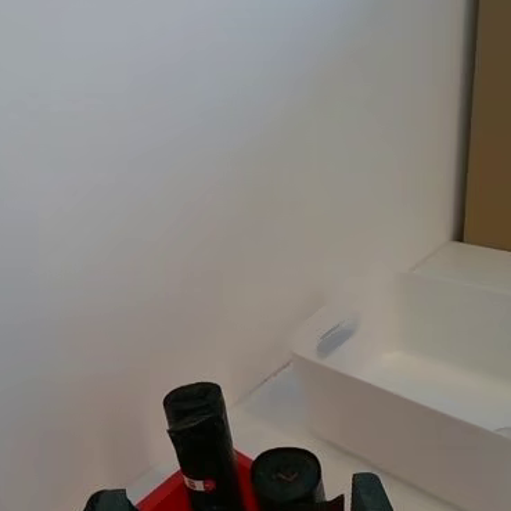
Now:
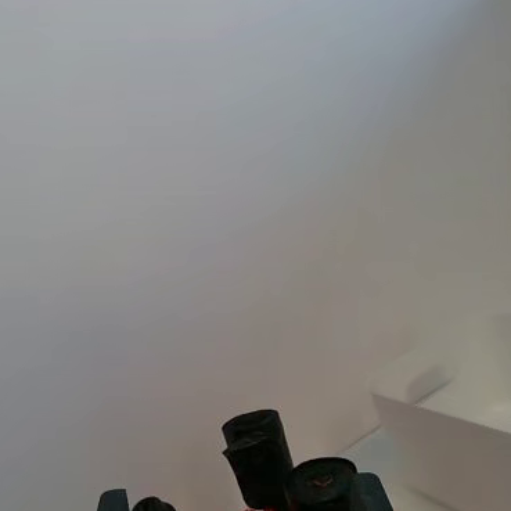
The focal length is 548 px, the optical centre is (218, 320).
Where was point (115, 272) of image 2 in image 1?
[33, 224]
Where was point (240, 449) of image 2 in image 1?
[185, 428]
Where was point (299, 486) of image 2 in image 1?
[264, 479]
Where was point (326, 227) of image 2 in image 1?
[250, 175]
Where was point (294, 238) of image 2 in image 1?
[220, 187]
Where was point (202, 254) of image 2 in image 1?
[128, 203]
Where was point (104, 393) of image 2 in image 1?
[20, 360]
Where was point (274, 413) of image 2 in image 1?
[216, 387]
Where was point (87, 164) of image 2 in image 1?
[1, 92]
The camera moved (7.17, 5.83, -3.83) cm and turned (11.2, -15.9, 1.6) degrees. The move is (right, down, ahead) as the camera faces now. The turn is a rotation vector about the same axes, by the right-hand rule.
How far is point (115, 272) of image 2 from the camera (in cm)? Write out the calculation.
Same point in image 1: (33, 224)
Lens distortion: small
Without the rotation = (33, 224) rotated by (-11.2, 15.9, -1.6) degrees = (192, 338)
Disparity in x = 192 - 115 = 77 px
Pixels from centre = 192 - 218 = -26 px
Depth = (focal length * move right - pixels from centre * move ahead) / disparity = (548 * 7.17 - (-26) * (-3.83)) / 77 = (3929.16 - 99.58) / 77 = 3829.58 / 77 = 49.7 cm
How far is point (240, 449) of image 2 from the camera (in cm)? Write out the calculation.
Same point in image 1: (185, 428)
Lens distortion: small
Without the rotation = (185, 428) rotated by (-11.2, 15.9, -1.6) degrees = (347, 549)
Disparity in x = 347 - 240 = 107 px
Pixels from centre = 347 - 218 = 129 px
Depth = (focal length * move right - pixels from centre * move ahead) / disparity = (548 * 7.17 - 129 * (-3.83)) / 107 = (3929.16 - (-494.07)) / 107 = 4423.23 / 107 = 41.3 cm
